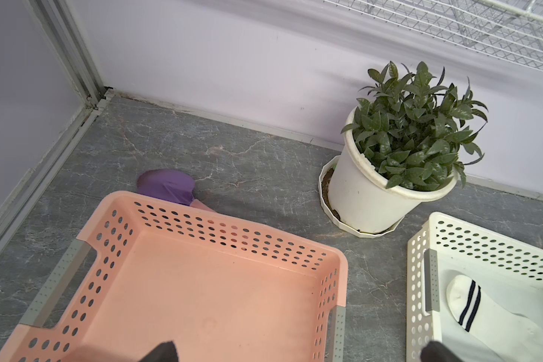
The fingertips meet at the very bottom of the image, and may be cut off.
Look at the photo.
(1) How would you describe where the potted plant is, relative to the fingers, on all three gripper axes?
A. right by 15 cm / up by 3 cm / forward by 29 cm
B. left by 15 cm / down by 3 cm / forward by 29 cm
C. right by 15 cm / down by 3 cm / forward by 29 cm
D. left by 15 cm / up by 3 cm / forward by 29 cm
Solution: A.
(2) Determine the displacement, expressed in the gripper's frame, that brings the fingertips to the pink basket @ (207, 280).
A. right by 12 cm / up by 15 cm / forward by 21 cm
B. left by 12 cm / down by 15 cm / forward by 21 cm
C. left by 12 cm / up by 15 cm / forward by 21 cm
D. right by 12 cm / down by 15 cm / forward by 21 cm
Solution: B.
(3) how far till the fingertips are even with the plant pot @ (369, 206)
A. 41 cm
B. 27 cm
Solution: B.
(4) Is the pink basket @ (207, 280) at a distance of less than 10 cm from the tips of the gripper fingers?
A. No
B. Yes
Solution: A.
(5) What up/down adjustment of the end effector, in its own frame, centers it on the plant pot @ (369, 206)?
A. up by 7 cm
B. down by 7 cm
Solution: B.
